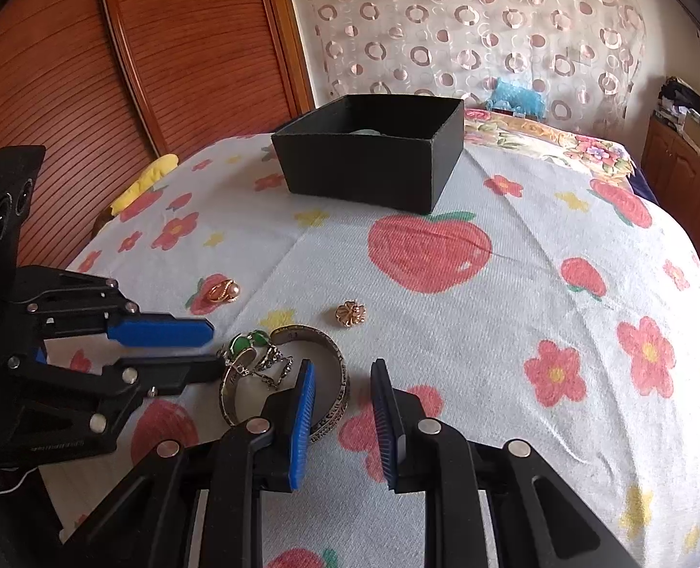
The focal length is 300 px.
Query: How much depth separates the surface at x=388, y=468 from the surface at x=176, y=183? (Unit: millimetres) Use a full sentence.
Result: The depth of the surface at x=176, y=183 minus the depth of the surface at x=388, y=468 comes out to 268 mm.
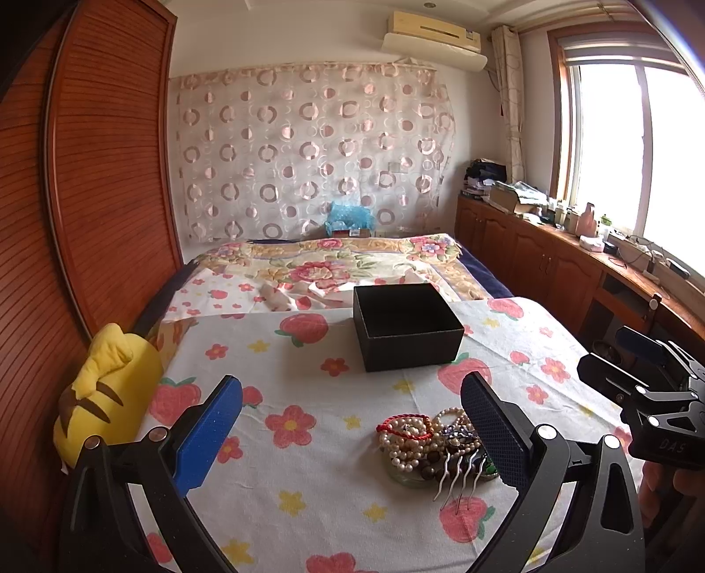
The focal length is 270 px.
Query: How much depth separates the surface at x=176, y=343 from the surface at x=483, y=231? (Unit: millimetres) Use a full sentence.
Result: The depth of the surface at x=483, y=231 minus the depth of the surface at x=176, y=343 comes out to 1390 mm.
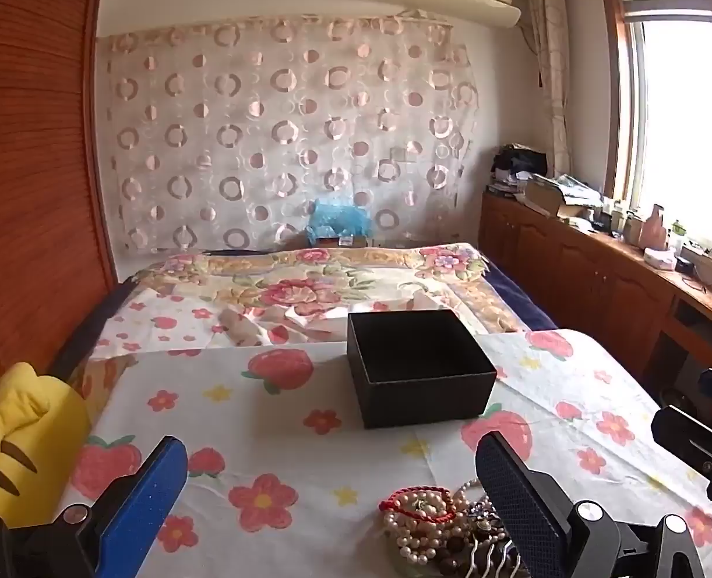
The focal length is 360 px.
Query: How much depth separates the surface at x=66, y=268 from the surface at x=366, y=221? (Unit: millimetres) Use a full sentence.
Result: The depth of the surface at x=366, y=221 minus the depth of the surface at x=66, y=268 comes out to 1289 mm.
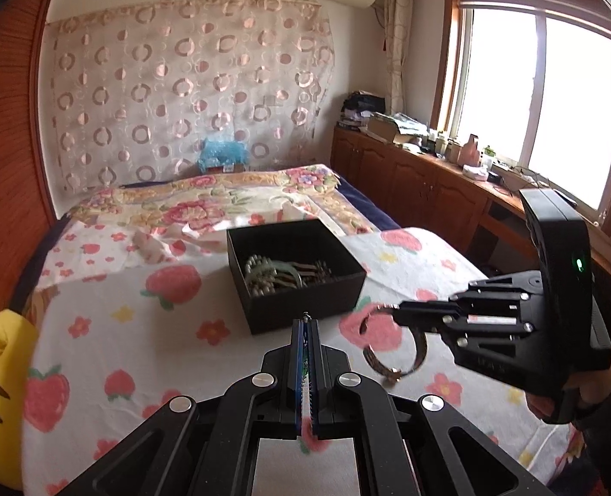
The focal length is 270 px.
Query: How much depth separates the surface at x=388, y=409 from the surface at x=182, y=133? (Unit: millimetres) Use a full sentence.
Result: The depth of the surface at x=182, y=133 minus the depth of the surface at x=388, y=409 comes out to 1617 mm.
